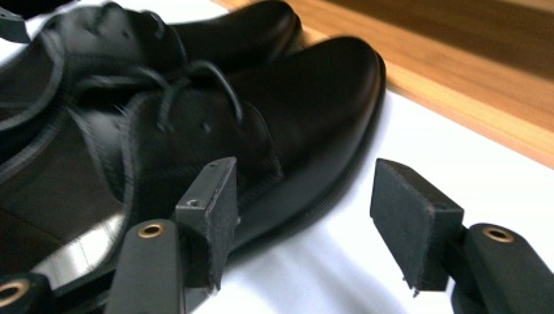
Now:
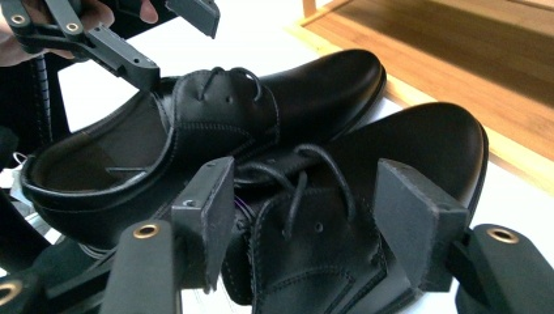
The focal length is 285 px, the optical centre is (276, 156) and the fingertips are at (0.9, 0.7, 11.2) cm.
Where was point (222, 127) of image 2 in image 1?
[122, 63]
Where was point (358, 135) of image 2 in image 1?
[262, 66]
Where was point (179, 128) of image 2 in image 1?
[70, 61]
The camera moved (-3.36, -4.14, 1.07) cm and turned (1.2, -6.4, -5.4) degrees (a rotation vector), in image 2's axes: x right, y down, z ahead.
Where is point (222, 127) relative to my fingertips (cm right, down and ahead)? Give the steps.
In image 1: (122, 63)
Lens distortion: small
With the camera's turn undone = (122, 63) rotated by (-1.2, 6.4, 5.4) degrees = (170, 62)
Disparity in y = 62 − 127 = -65 px
Pixels from centre = 62 − 156 = -94 px
Depth = (focal length × move down − pixels from centre × move ahead) ÷ disparity = (285 × (-4.14) − (-94) × 1.07) ÷ (-65) = (-1179.9 − (-100.58)) ÷ (-65) = -1079.32 ÷ (-65) = 16.6 cm
Right of the camera = (x − centre x) × depth ÷ focal length = (222 − 276) × 16.6 ÷ 285 = -3.1 cm
Down from the camera = (y − centre y) × depth ÷ focal length = (127 − 156) × 16.6 ÷ 285 = -1.7 cm
From the fingertips = (right, down, depth) − fingertips = (-3.1, -1.7, 16.6) − (0.9, 0.7, 11.2) = (-4.0, -2.4, 5.4) cm
Between the fingers? no
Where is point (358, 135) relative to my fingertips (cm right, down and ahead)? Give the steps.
In image 1: (262, 66)
Lens distortion: small
With the camera's turn undone = (262, 66) rotated by (-1.2, 6.4, 5.4) degrees = (302, 73)
Disparity in y = 73 − 135 = -62 px
Pixels from centre = 73 − 156 = -83 px
Depth = (focal length × move down − pixels from centre × move ahead) ÷ disparity = (285 × (-4.14) − (-83) × 1.07) ÷ (-62) = (-1179.9 − (-88.81)) ÷ (-62) = -1091.09 ÷ (-62) = 17.6 cm
Right of the camera = (x − centre x) × depth ÷ focal length = (358 − 276) × 17.6 ÷ 285 = 5.1 cm
Down from the camera = (y − centre y) × depth ÷ focal length = (135 − 156) × 17.6 ÷ 285 = -1.3 cm
From the fingertips = (right, down, depth) − fingertips = (5.1, -1.3, 17.6) − (0.9, 0.7, 11.2) = (4.2, -2.0, 6.4) cm
Between the fingers? no
